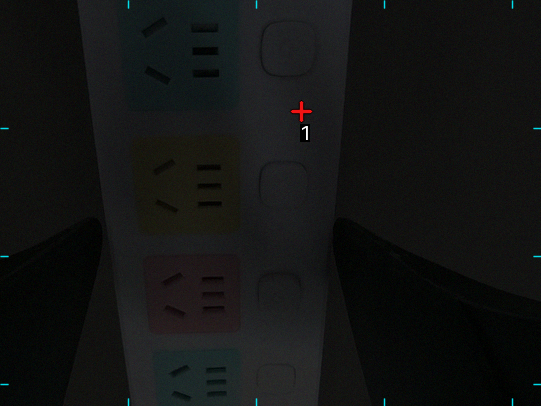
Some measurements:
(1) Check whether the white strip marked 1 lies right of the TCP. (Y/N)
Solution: Y.
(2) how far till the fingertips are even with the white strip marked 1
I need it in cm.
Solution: 0.5
